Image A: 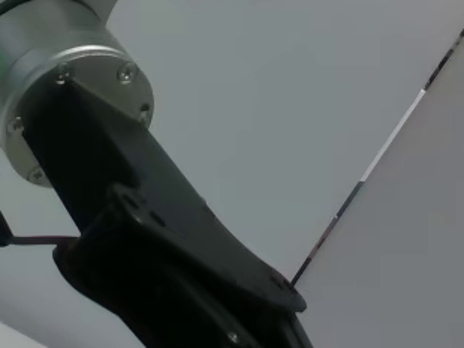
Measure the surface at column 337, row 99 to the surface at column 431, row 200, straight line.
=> 121mm
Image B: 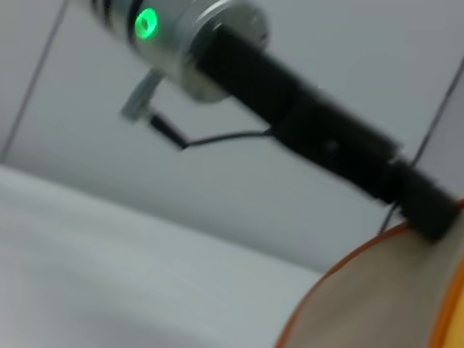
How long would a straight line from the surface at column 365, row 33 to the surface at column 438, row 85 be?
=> 106mm
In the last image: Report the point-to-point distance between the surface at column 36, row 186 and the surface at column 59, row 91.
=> 94mm
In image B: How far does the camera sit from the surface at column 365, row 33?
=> 849mm
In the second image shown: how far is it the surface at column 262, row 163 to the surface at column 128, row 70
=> 179mm
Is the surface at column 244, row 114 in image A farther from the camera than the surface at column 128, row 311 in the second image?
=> Yes
